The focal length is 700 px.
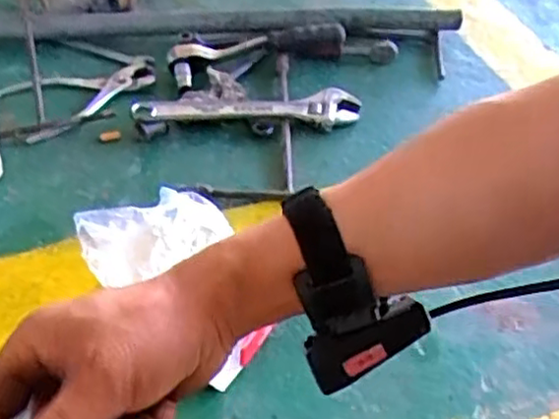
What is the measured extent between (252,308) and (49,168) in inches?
20.68

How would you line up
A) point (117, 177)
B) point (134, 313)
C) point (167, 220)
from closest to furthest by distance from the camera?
point (134, 313), point (167, 220), point (117, 177)

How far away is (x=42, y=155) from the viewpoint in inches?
31.94

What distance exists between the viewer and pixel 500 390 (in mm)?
628

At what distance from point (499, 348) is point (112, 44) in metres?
0.626

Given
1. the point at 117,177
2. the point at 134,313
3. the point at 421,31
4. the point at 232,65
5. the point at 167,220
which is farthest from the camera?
the point at 421,31

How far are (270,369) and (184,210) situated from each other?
181mm

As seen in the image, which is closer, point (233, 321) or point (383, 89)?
point (233, 321)

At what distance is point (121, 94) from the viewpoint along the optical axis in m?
0.890

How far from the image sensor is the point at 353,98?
913 millimetres

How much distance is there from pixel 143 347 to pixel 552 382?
0.465m

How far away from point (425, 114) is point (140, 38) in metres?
0.399

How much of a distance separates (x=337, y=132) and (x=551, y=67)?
1.449 feet

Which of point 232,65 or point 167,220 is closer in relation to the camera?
point 167,220

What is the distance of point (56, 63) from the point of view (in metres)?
0.975

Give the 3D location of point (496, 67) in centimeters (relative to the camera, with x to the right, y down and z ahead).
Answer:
(31.7, -20.8, 103.5)

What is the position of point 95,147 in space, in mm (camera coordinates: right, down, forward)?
(-219, -74, 831)

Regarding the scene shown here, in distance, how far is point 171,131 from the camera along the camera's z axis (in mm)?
842

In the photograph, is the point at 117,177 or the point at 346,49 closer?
the point at 117,177

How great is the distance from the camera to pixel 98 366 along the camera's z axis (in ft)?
0.969

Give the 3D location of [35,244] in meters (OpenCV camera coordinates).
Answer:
(-0.253, 0.036, 0.722)

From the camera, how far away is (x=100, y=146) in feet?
2.724

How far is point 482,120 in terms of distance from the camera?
351 millimetres
